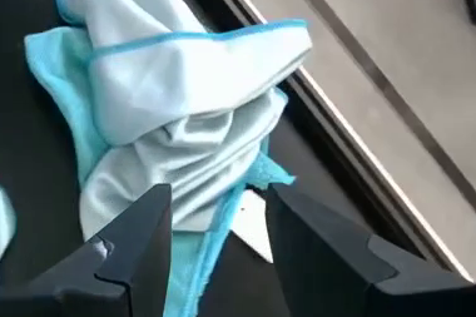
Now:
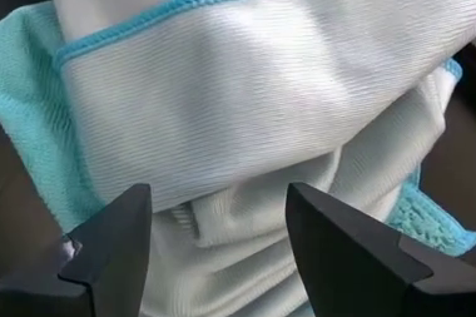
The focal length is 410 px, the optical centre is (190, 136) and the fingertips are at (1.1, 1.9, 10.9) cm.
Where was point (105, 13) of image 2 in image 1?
[122, 35]
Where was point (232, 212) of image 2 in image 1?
[184, 131]
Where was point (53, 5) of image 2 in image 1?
[88, 28]
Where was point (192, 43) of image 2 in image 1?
[170, 55]
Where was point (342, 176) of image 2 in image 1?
[232, 132]
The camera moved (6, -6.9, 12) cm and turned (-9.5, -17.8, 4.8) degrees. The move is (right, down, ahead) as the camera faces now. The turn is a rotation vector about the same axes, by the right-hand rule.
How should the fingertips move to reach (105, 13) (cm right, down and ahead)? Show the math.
In image 1: (122, 35)
Lens distortion: small
Without the rotation = (122, 35) rotated by (9.5, 17.8, -4.8) degrees = (239, -39)
Parallax in x = 239 - 105 = 134 px
Pixels from centre = 239 - 190 = 49 px
Depth = (focal length · move right - pixels from centre · move ahead) / parallax = (410 · 6 - 49 · 12) / 134 = (2460 - 588) / 134 = 1872 / 134 = 14.0 cm
Right of the camera = (x - centre x) · depth / focal length = (105 - 190) · 14.0 / 410 = -2.9 cm
Down from the camera = (y - centre y) · depth / focal length = (13 - 136) · 14.0 / 410 = -4.2 cm
Offset = (right, down, depth) - fingertips = (-2.9, -4.2, 14.0) - (1.1, 1.9, 10.9) = (-4.0, -6.1, 3.1) cm
If I closed now, would that point be between the fingertips? no
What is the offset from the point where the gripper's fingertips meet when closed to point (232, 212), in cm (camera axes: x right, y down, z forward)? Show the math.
In image 1: (184, 131)
Lens distortion: small
Without the rotation = (184, 131) rotated by (9.5, 17.8, -4.8) degrees = (313, 55)
Parallax in y = 55 - 212 = -157 px
Pixels from centre = 55 - 136 = -81 px
Depth = (focal length · move down - pixels from centre · move ahead) / parallax = (410 · (-6.9) - (-81) · 12) / (-157) = (-2829 - (-972)) / (-157) = -1857 / (-157) = 11.8 cm
Right of the camera = (x - centre x) · depth / focal length = (232 - 190) · 11.8 / 410 = 1.2 cm
Down from the camera = (y - centre y) · depth / focal length = (212 - 136) · 11.8 / 410 = 2.2 cm
Offset = (right, down, depth) - fingertips = (1.2, 2.2, 11.8) - (1.1, 1.9, 10.9) = (0.1, 0.3, 0.9) cm
If I closed now, would that point be between the fingertips? maybe
